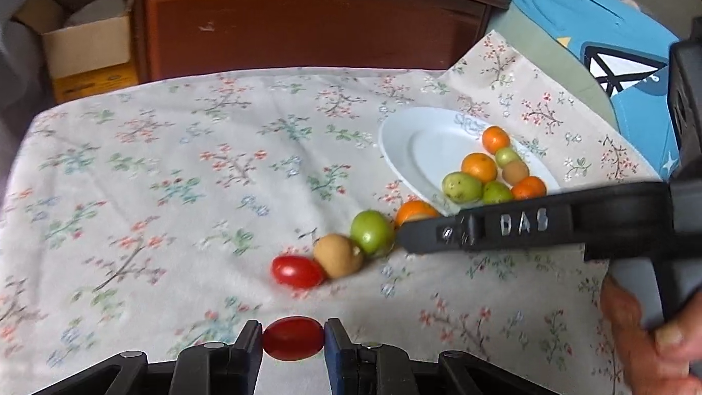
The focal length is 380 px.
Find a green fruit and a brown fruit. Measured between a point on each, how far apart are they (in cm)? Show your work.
Green fruit: pixel (371, 231), depth: about 24.2 cm
Brown fruit: pixel (336, 255), depth: about 22.7 cm
Offset in the image plane: about 2.8 cm
Depth offset = 24.2 - 22.7 = 1.5 cm
Distance = sqrt(offset in the image plane^2 + depth offset^2) = sqrt(2.8^2 + 1.5^2) = 3.2 cm
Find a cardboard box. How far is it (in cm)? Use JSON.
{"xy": [87, 37], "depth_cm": 40.2}
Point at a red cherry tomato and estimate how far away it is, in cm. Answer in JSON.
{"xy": [294, 339], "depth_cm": 14.4}
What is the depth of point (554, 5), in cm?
32.8
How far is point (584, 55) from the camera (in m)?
0.31
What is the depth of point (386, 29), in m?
0.41
